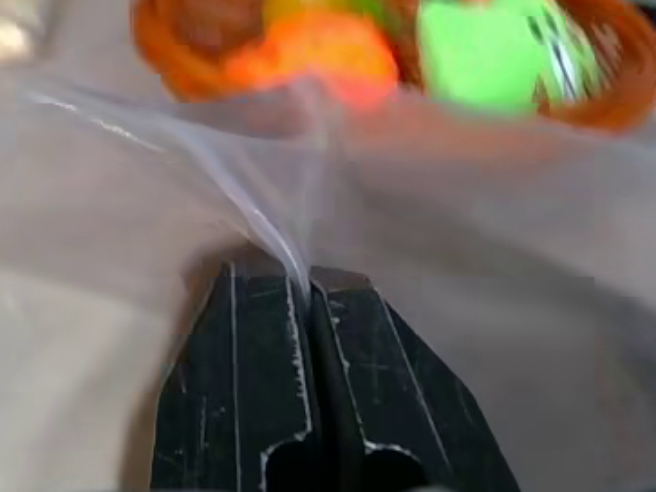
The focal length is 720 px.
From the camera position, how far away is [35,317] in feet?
0.91

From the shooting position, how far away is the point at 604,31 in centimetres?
39.3

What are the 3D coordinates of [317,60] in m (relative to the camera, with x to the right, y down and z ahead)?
(-0.006, -0.090, 0.350)

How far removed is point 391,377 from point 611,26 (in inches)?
14.67

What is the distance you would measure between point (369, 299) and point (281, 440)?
0.95 inches

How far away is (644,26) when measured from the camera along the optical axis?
0.38 m

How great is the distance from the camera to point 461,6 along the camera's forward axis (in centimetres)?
34.4

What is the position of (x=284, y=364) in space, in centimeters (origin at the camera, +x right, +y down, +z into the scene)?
(-0.4, 1.2, 7.1)

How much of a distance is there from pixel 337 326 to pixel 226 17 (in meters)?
0.38

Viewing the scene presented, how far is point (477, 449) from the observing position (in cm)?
6.7

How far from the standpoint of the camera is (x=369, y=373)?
0.236 ft

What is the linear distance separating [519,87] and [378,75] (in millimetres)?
66

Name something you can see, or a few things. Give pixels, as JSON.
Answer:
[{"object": "clear plastic bag", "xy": [31, 266]}]

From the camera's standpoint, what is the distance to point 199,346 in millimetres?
74

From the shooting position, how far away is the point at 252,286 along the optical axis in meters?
0.08
